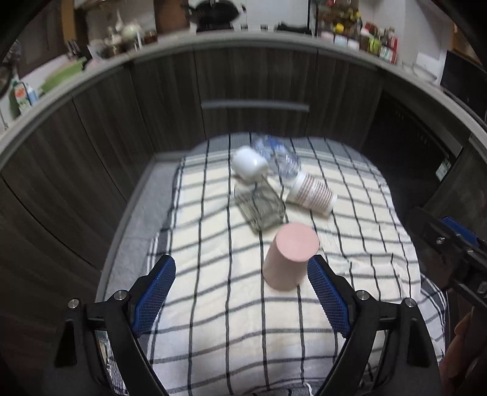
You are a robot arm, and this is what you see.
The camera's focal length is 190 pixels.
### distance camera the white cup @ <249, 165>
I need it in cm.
39.4 cm

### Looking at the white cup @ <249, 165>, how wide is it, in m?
0.082 m

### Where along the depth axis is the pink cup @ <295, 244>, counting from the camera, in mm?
223 mm

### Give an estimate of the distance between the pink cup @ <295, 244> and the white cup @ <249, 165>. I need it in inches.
8.8 in

